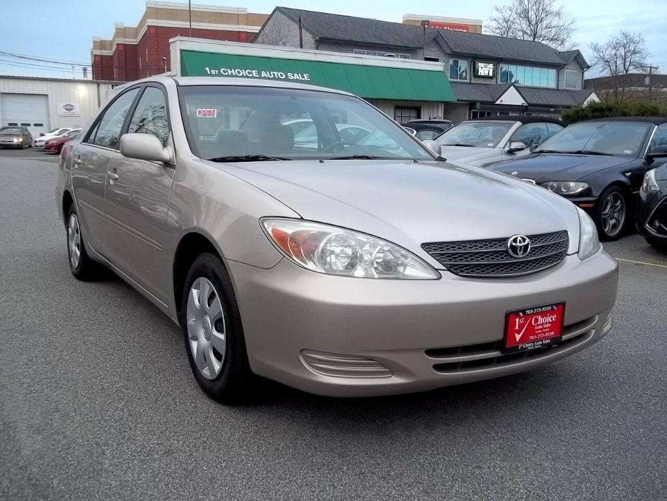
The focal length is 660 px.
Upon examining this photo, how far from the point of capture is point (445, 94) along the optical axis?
37.8m

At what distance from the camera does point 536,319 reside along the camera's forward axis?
2697 millimetres

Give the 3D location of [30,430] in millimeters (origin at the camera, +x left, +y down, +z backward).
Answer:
(1269, 755, -2756)

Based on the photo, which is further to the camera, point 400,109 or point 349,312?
point 400,109

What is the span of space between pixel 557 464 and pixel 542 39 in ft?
233

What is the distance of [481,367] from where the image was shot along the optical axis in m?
2.65

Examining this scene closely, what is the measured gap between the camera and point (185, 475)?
2.44 metres

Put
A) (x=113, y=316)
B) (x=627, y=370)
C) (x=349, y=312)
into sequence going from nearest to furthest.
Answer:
(x=349, y=312)
(x=627, y=370)
(x=113, y=316)

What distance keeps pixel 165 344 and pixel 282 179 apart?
145 cm

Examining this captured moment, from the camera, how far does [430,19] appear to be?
56.2 metres

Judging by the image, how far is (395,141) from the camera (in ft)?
13.9

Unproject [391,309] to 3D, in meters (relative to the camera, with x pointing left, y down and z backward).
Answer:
(-0.21, 0.22, -2.42)

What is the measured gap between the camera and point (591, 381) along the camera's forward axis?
336 centimetres

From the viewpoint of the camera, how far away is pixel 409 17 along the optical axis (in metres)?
55.6

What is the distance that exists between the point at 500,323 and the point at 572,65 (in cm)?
5169

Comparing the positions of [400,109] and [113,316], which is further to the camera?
[400,109]

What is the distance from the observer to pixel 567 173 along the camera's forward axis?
7.43 meters

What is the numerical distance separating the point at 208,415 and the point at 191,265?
27.6 inches

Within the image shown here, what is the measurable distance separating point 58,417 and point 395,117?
117ft

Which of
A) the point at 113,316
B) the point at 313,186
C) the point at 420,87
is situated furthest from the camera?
the point at 420,87

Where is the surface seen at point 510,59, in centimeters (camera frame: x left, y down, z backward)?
(-1216, -1315, -4519)

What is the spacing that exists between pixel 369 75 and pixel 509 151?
84.1 feet
